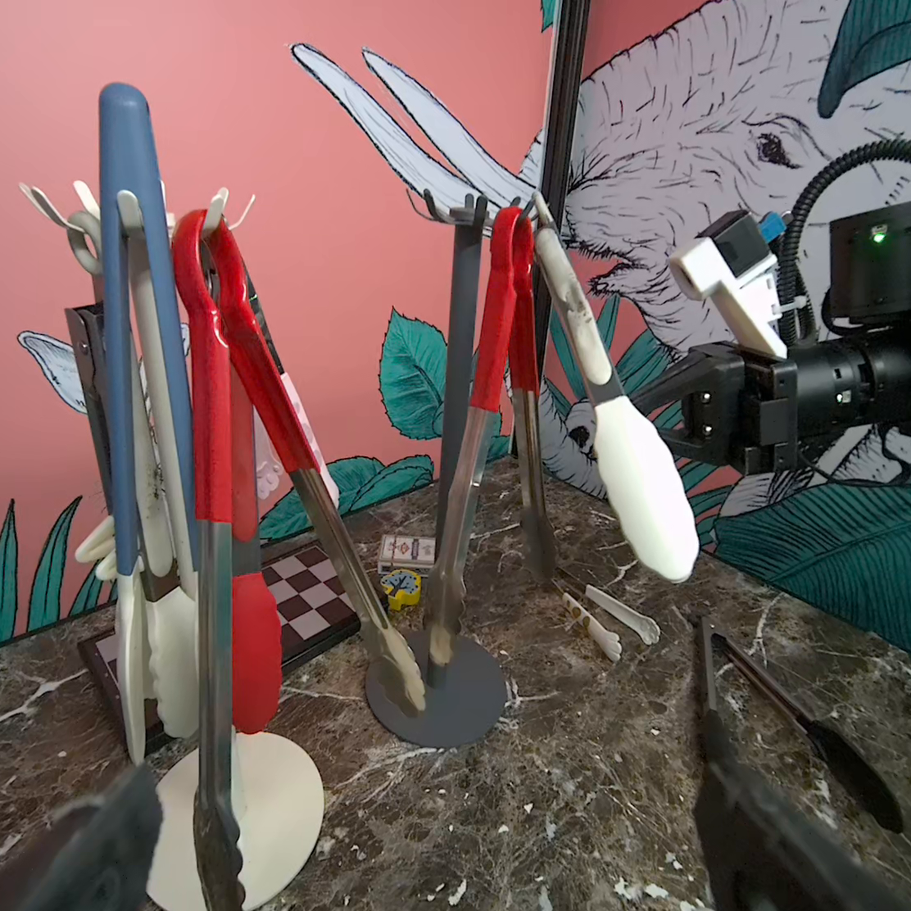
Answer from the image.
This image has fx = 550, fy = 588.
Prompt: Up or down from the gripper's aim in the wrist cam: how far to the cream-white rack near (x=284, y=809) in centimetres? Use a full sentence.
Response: The up/down offset of the cream-white rack near (x=284, y=809) from the tool axis, in the end effector's frame, is 32.9 cm down.

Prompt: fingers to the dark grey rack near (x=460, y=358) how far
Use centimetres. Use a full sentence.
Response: The dark grey rack near (x=460, y=358) sits 33.2 cm from the gripper's fingertips.

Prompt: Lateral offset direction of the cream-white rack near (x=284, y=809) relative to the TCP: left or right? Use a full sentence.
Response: For alignment with the cream-white rack near (x=284, y=809), the direction of travel is left.

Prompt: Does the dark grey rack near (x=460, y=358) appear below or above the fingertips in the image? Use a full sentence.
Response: In the image, the dark grey rack near (x=460, y=358) is above the fingertips.

